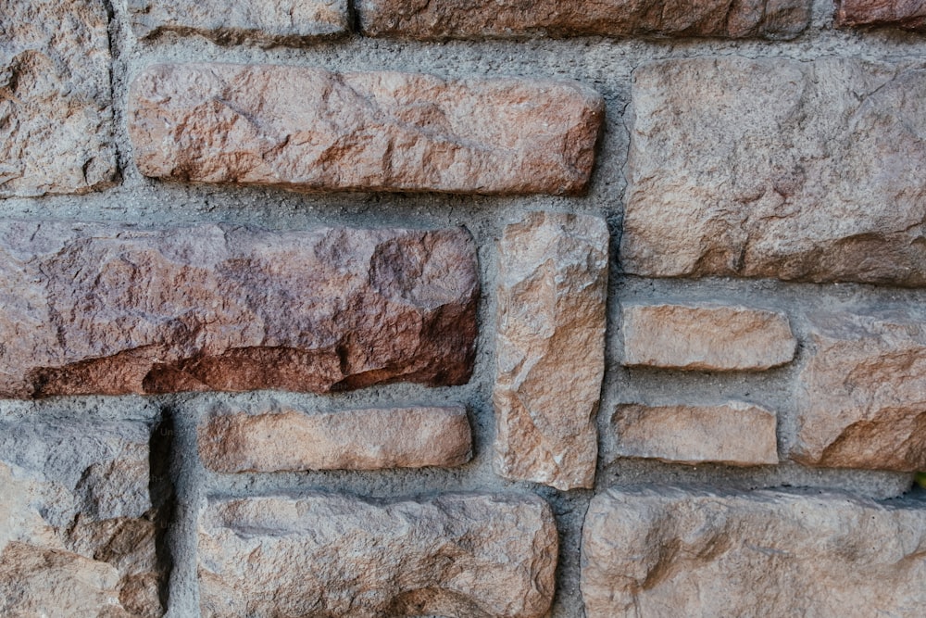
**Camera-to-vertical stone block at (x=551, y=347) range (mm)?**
737

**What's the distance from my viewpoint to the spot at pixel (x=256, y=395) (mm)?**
755

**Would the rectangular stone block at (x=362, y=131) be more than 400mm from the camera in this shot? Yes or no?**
Yes.

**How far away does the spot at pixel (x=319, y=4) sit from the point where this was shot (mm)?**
716

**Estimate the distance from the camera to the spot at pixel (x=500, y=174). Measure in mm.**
733

